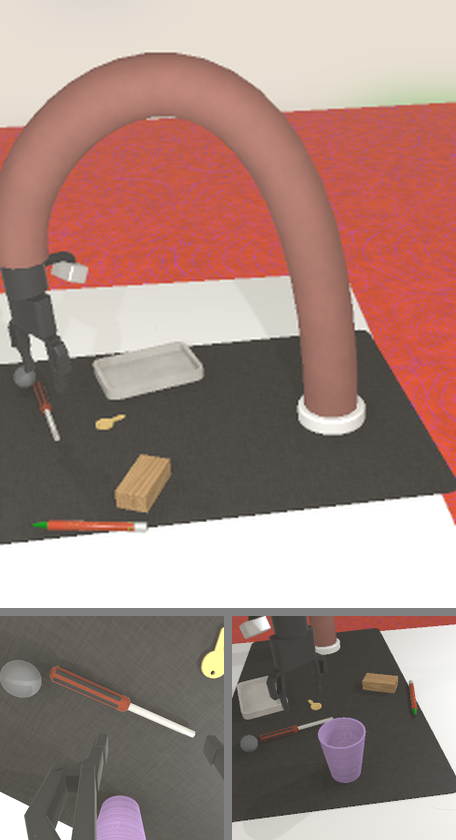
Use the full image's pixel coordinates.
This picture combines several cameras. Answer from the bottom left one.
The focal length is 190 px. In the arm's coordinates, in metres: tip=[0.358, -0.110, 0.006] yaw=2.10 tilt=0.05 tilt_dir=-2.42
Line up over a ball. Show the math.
Ball: at (20, 678)
Going straight down, the gripper lands at: (148, 713)
Gap right in the image ~ -0.106 m
Gap up in the image ~ 0.034 m
Image right, in the arm's axes = (cos(yaw), sin(yaw)) = (cos(2.10), sin(2.10)) = (-0.505, 0.863)
Image up, in the arm's axes = (-sin(yaw), cos(yaw)) = (-0.863, -0.505)
Move = gap right * image right + gap up * image up = -0.106 * (-0.505, 0.863) + 0.034 * (-0.863, -0.505) = (0.024, -0.109) m
Target = tip + move = (0.358, -0.110) + (0.024, -0.109) = (0.382, -0.219) m
Length of the move = sqrt(0.024**2 + (-0.109)**2) = 0.112 m
Lined up before the move (within 0.02 m)? 0.112 >= 0.02, so no
